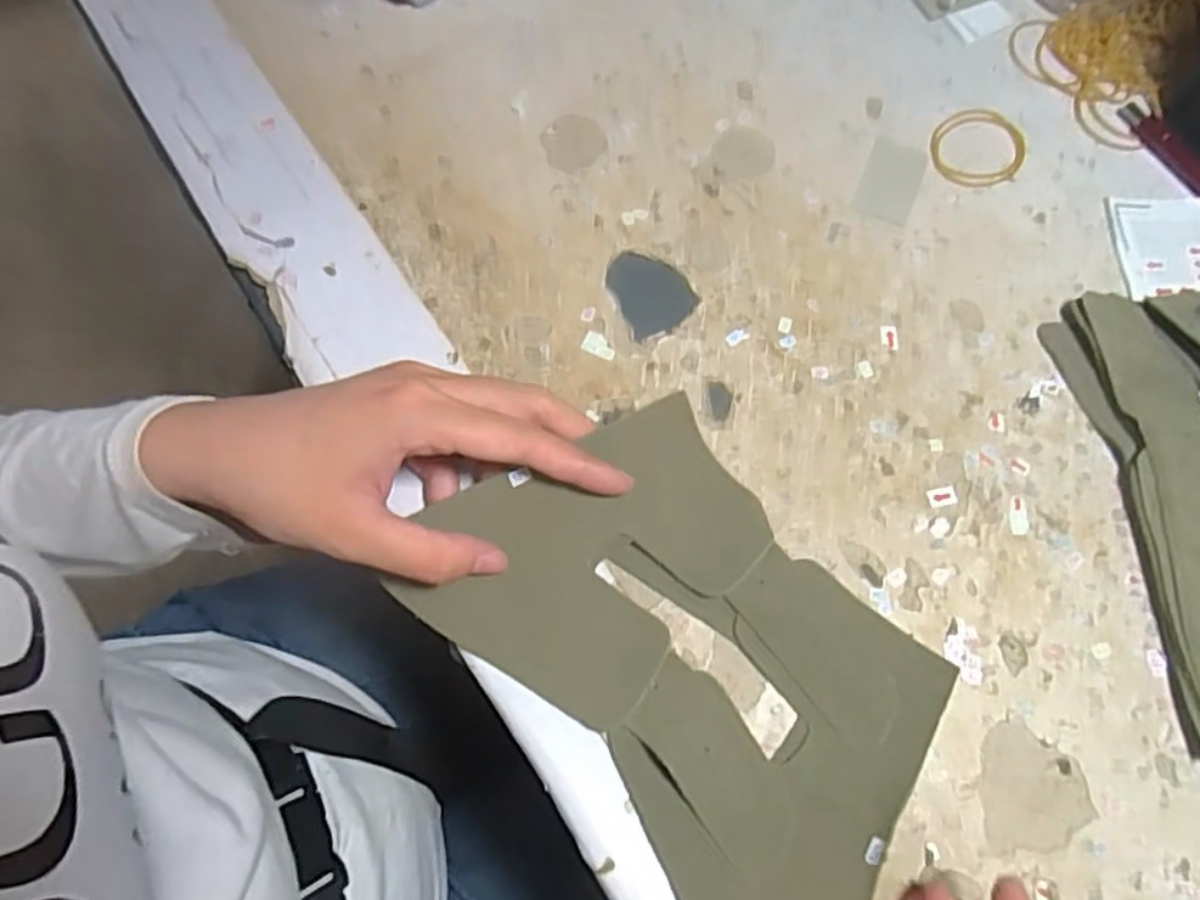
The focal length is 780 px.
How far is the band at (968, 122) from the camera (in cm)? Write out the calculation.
Edge pixels: (928, 149), (1027, 149)
Actual size ~ 4.8 cm
Size in pixels = 1027 - 928 = 99 px
Depth = focal length * actual size / size in pixels = 780 * 4.8 / 99 = 37.8 cm
